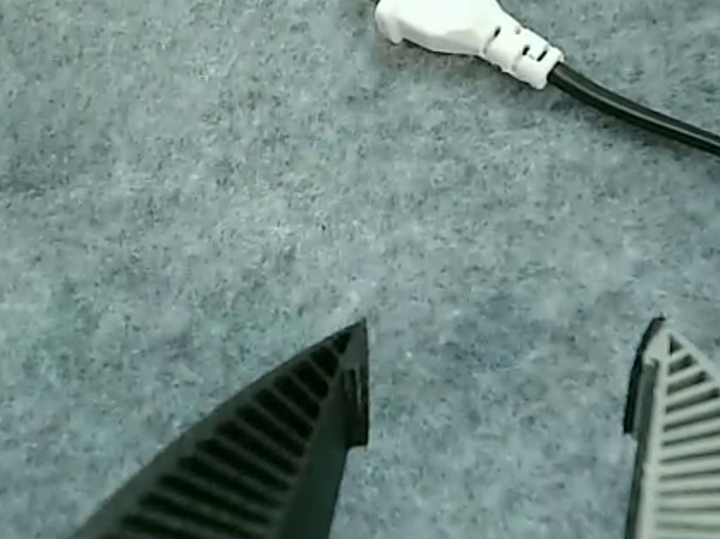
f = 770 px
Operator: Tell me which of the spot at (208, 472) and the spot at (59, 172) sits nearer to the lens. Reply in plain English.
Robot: The spot at (208, 472) is the nearer one.
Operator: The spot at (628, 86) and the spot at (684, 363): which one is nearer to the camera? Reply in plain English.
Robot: The spot at (684, 363) is in front.
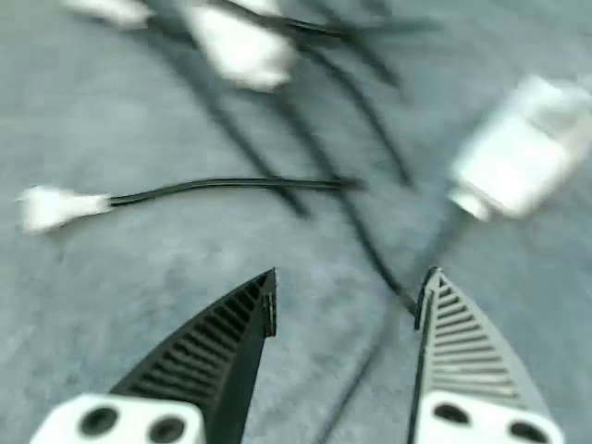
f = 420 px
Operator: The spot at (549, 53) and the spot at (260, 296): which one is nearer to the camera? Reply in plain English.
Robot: The spot at (260, 296) is in front.
